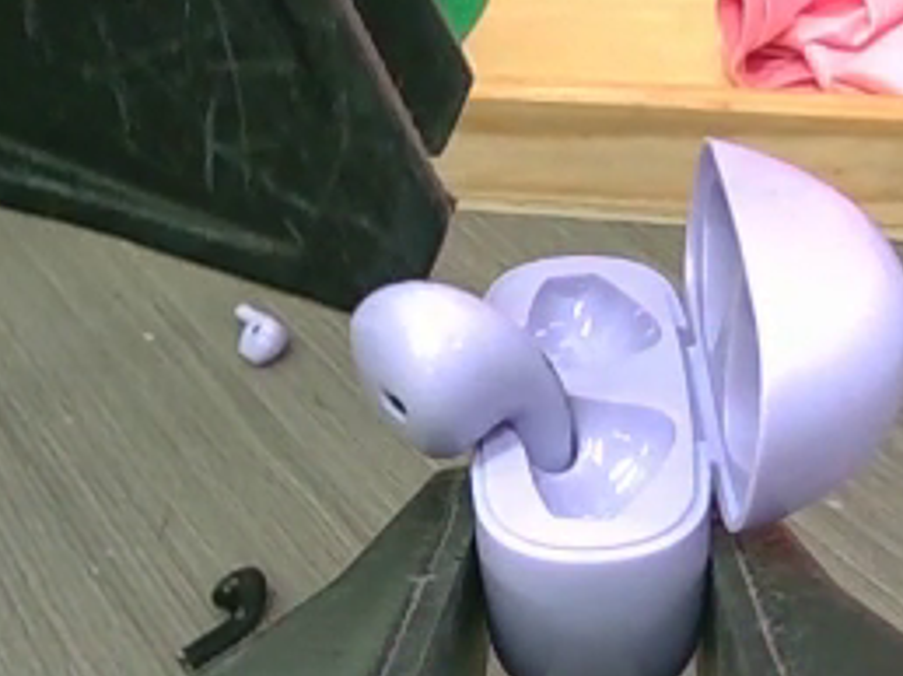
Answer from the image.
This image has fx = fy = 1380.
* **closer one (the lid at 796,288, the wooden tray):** The lid
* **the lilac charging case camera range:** 5 inches
